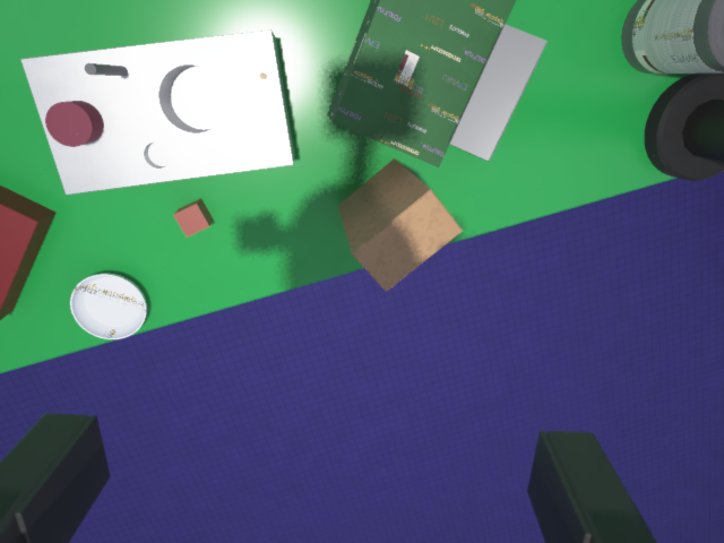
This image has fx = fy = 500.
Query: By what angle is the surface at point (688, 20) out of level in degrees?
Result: 90
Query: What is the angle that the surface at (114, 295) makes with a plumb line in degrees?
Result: 90
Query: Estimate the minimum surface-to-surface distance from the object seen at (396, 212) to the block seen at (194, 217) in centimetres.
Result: 10.6
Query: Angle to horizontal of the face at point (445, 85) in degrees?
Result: 0
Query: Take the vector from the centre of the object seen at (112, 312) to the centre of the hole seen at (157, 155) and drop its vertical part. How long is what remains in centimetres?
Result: 14.9
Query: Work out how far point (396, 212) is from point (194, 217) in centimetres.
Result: 18.0
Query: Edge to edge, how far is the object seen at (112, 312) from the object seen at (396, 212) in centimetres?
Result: 18.3
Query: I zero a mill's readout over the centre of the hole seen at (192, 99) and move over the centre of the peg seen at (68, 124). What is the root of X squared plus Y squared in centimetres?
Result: 7.5
